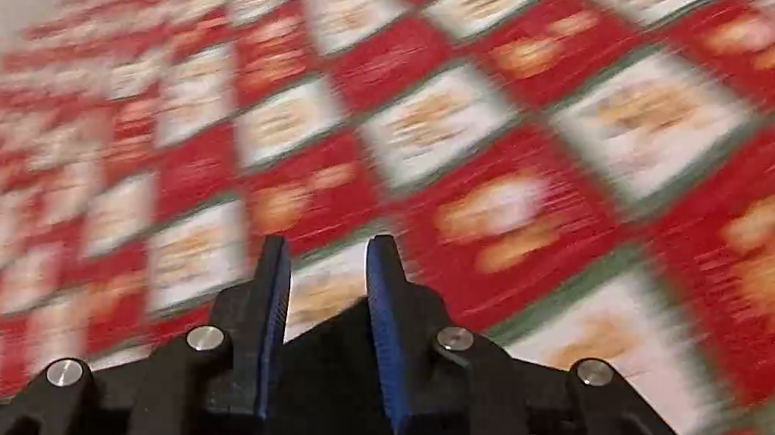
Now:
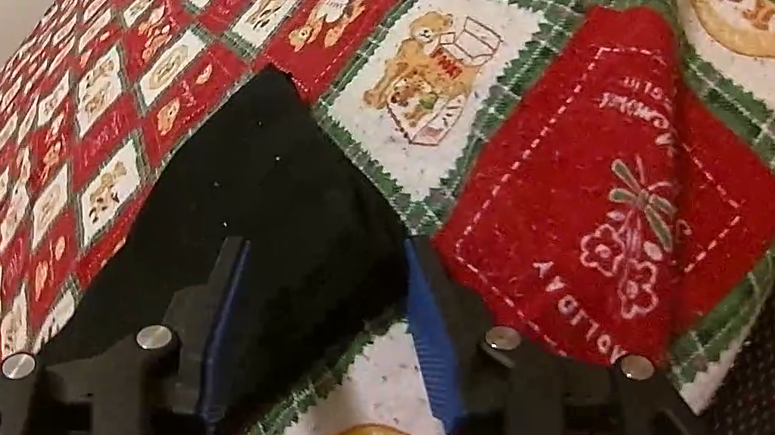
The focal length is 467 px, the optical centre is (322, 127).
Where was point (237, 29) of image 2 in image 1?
[375, 129]
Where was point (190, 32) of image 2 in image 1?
[316, 85]
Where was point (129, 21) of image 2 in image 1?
[242, 19]
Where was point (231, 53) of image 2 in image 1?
[365, 166]
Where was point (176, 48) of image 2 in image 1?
[297, 99]
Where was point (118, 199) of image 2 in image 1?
[209, 277]
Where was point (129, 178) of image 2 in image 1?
[227, 260]
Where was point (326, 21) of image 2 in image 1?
[495, 226]
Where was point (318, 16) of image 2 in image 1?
[485, 205]
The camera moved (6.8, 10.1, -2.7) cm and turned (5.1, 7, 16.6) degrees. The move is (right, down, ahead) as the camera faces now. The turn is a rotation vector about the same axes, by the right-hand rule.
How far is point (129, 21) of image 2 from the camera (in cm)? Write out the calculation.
Same point in image 1: (242, 19)
Lens distortion: too large to triangulate
Depth ≈ 58.3 cm
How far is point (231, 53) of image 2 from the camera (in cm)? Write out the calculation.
Same point in image 1: (365, 166)
Lens distortion: small
With the camera's turn undone = (365, 166) rotated by (-5.1, -7, -16.6) degrees = (324, 202)
Disparity in y = 202 - 53 = 149 px
Pixels from centre = 202 - 127 = 75 px
Depth = (focal length * move down - pixels from centre * move ahead) / disparity = (467 * 10.1 - 75 * (-2.7)) / 149 = (4716.7 - (-202.5)) / 149 = 4919.2 / 149 = 33.0 cm
